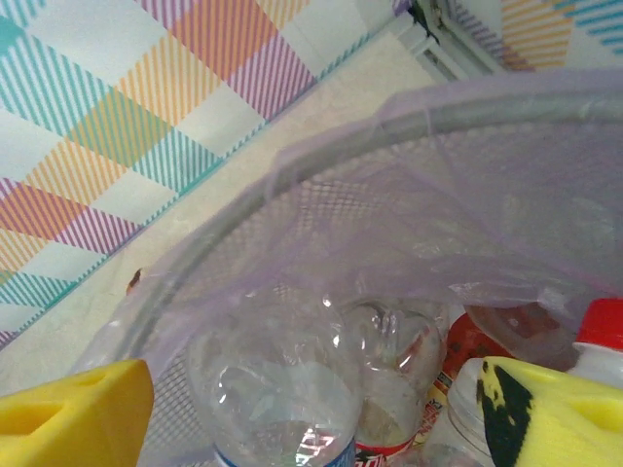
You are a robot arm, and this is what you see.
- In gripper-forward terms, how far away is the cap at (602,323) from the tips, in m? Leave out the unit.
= 0.023
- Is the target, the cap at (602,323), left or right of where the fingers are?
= right
